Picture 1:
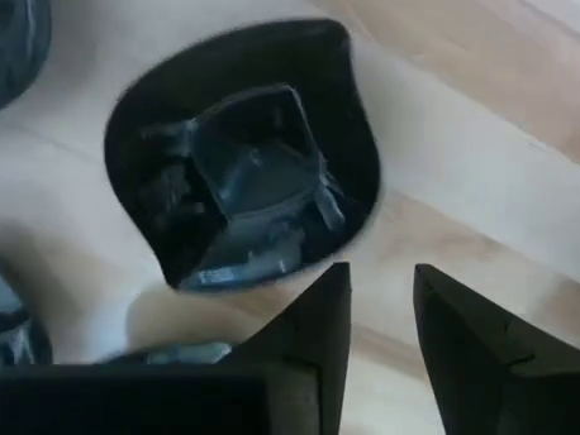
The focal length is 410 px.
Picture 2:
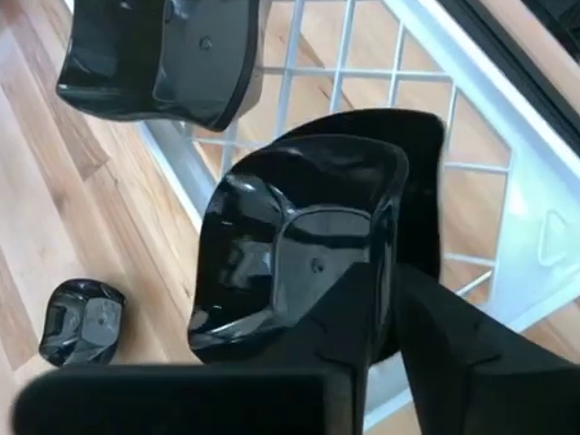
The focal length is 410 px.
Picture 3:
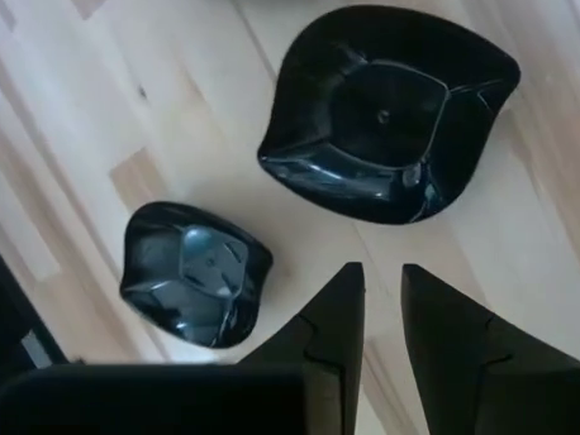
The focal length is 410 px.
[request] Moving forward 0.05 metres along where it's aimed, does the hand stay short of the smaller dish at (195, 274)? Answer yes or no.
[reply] Yes
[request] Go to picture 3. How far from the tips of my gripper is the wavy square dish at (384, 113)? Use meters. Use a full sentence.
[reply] The Euclidean distance from the gripper fingertips to the wavy square dish at (384, 113) is 0.074 metres.
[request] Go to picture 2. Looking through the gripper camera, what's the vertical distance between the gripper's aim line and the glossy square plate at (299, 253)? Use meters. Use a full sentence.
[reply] From the hand camera's perspective, the glossy square plate at (299, 253) is offset from the gripper centerline by 0.002 metres up.
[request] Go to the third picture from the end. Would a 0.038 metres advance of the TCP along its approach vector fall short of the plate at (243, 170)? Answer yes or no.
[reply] No
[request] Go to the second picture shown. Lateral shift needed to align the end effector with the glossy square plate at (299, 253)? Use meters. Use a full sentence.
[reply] The horizontal offset in the image from the tool tip to the glossy square plate at (299, 253) is 0.023 metres left.
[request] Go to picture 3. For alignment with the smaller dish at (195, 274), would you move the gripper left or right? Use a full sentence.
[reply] To reach the smaller dish at (195, 274), the hand has to go left.
